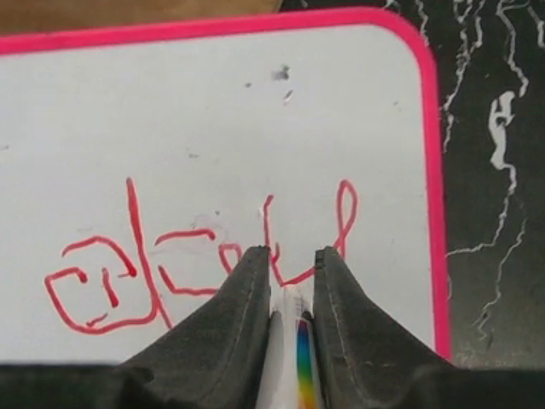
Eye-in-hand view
**Question:** I'm checking: the point at (304, 46) further than 80 millimetres from the camera? Return a boolean.
**Answer:** True

**Question:** Tell me whether the point at (352, 302) is closer to the camera than the point at (5, 277). Return a boolean.
**Answer:** True

**Question:** What's the straight distance from the point at (352, 302) over to the whiteboard at (49, 118), in mm? Leave out the unit.
**Answer:** 134

**Question:** How far is the whiteboard at (49, 118) from where the picture was taken, in mm? Leave out the unit.
**Answer:** 200

**Question:** Along the viewing direction, how far away is the point at (92, 105), in mm? Leave out the unit.
**Answer:** 200

**Question:** Compare the depth of the point at (131, 345) and the point at (476, 82); which is closer to the camera?
**Answer:** point at (131, 345)

**Question:** Quick one: depth of the point at (253, 152), in mm? Leave out the unit.
**Answer:** 205

